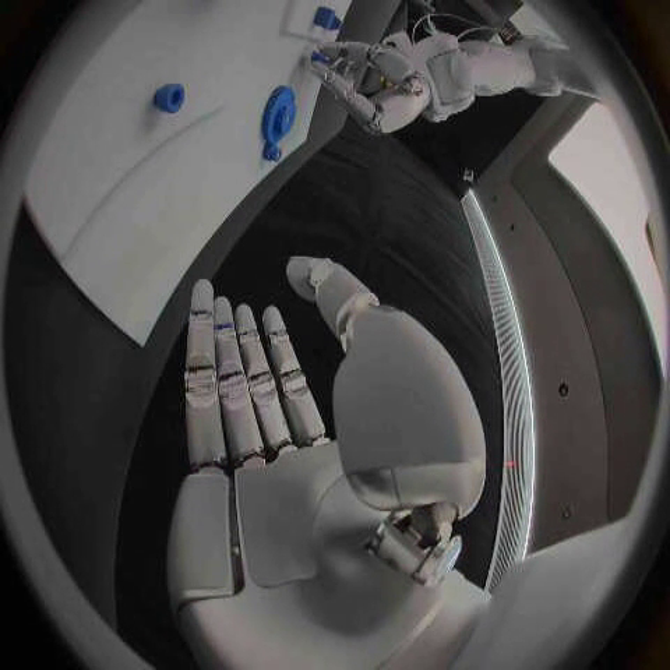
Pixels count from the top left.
| the surface at [265, 169] depth (from camera) | 224 mm. |
| estimated 3D distance, the surface at [486, 388] to the surface at [352, 131] | 2134 mm. |
| the surface at [473, 222]/the surface at [486, 388] closer to camera | The surface at [486, 388]. |
| farther from viewpoint the surface at [352, 131] vs the surface at [468, 198] | The surface at [468, 198]. |
| lens-to-surface at [222, 179] distance | 148 mm. |
